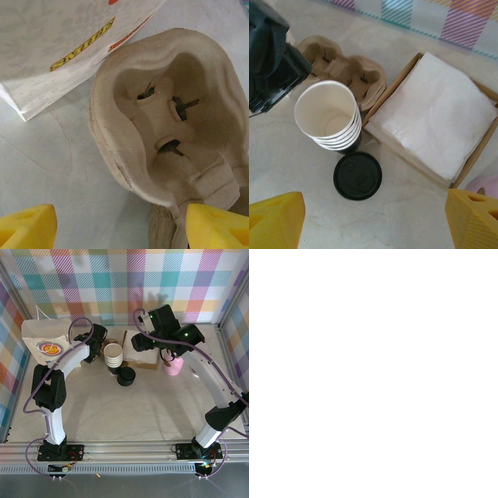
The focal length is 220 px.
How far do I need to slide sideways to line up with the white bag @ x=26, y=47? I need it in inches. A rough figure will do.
left: 1
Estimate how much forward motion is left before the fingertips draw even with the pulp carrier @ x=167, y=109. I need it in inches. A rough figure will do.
4
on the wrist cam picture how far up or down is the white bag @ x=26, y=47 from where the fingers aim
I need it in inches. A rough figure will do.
up: 3
